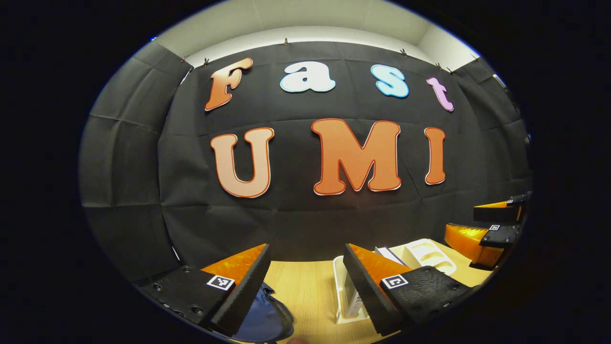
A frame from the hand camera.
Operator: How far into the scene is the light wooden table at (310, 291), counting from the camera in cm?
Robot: Approx. 42.4 centimetres
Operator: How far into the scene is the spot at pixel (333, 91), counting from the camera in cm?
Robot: Approx. 52.5 centimetres
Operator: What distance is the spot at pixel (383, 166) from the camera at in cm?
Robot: Approx. 54.8 centimetres
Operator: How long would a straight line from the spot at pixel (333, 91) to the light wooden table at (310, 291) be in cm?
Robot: Approx. 90.0 centimetres
